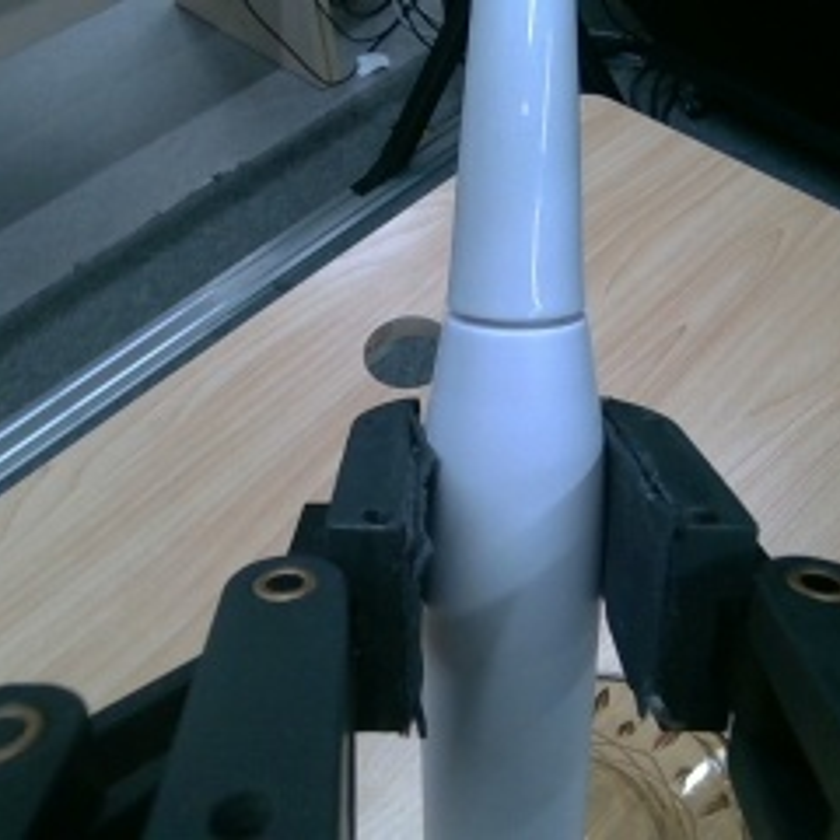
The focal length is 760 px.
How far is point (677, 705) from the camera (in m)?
0.08
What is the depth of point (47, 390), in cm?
117.8
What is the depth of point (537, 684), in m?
0.10
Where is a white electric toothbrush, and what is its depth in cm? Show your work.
Location: (516, 397)
Endpoints: (428, 418), (600, 421)
Apparent span = √((600 - 428)² + (421 - 418)²) = 172 px
Physical span ≈ 2.1 cm
Depth = focal length · physical span / apparent span = 760 · 2.1 / 172 = 9.3 cm
